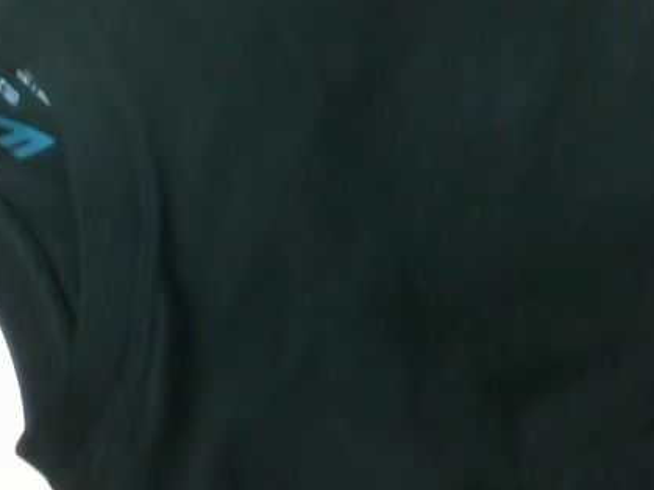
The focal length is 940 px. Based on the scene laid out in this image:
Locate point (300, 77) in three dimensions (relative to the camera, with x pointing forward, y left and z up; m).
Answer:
(0.254, 0.007, 0.046)

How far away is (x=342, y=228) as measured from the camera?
25.4 centimetres

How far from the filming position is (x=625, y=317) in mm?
223

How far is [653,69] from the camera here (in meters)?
0.22

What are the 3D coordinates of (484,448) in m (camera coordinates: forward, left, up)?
(0.236, -0.038, -0.049)

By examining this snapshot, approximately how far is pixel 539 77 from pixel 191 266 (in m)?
0.11

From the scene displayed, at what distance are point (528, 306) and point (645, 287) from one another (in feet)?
0.09

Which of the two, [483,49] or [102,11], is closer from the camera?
[483,49]

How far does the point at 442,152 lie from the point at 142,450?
123mm

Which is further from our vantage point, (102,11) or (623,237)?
(102,11)

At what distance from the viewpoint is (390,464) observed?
0.25m

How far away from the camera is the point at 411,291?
0.24 meters

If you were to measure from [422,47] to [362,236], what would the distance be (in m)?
0.05

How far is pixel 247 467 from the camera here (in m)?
0.27

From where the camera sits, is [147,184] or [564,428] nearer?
[564,428]

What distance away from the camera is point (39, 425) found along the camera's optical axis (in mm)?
295

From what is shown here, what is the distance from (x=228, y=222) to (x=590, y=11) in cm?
11.1

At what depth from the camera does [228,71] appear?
0.27m

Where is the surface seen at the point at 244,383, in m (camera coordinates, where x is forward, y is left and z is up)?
(0.266, 0.023, -0.039)

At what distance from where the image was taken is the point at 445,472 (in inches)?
9.47

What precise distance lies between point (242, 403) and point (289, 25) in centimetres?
10.5
